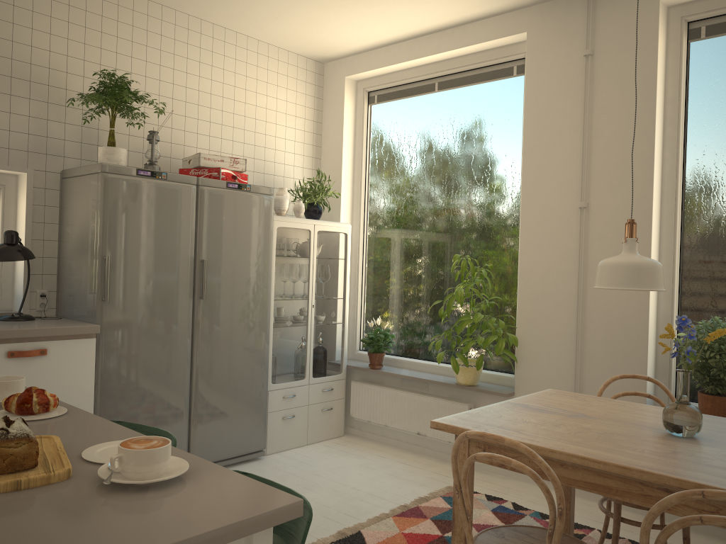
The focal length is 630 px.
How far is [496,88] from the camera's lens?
4.20 meters

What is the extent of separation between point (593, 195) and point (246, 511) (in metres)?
3.06

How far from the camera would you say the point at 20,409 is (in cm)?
156

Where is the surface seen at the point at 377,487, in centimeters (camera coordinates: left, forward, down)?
(-8, 362, 127)

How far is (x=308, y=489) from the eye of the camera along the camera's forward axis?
355 cm

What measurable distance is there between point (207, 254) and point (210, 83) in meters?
1.33

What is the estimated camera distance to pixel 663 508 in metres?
1.38

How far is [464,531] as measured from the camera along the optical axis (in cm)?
204

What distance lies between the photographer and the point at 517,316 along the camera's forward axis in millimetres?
3865

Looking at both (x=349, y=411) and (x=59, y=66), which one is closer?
(x=59, y=66)

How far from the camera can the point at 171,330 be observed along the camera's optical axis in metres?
3.54

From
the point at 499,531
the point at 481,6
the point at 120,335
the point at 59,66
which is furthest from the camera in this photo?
the point at 481,6

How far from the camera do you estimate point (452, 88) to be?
175 inches

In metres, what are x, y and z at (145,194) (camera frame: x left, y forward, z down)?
(1.18, 3.40, -0.39)

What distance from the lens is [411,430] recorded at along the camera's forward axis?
14.0 ft

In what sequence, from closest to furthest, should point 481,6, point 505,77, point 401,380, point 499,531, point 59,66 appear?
point 499,531 → point 59,66 → point 481,6 → point 505,77 → point 401,380

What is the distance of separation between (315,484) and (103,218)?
189 cm

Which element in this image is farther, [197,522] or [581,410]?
[581,410]

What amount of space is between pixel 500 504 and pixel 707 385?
1216mm

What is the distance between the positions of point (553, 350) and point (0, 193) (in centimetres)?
327

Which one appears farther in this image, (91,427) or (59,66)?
(59,66)

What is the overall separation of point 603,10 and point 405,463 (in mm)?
2981

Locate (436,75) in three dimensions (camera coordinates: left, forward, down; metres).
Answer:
(-0.53, 4.52, -1.38)
